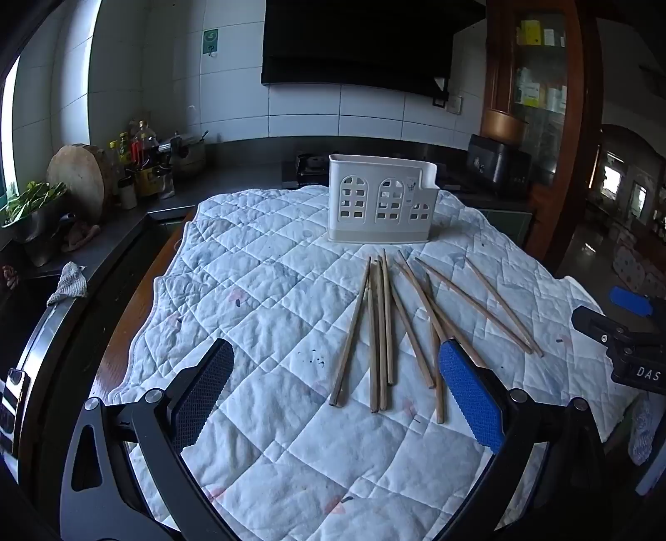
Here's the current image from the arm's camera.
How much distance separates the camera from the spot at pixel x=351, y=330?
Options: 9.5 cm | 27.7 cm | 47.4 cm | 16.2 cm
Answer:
27.7 cm
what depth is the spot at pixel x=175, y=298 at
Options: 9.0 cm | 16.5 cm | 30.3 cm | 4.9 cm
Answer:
30.3 cm
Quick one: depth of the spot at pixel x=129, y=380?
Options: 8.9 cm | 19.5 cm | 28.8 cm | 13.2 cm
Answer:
19.5 cm
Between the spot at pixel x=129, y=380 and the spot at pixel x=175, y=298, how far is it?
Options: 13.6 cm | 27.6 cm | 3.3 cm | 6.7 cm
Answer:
13.6 cm
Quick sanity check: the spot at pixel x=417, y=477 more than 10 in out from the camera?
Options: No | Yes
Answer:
No
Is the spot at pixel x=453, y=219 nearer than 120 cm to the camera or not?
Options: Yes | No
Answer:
Yes
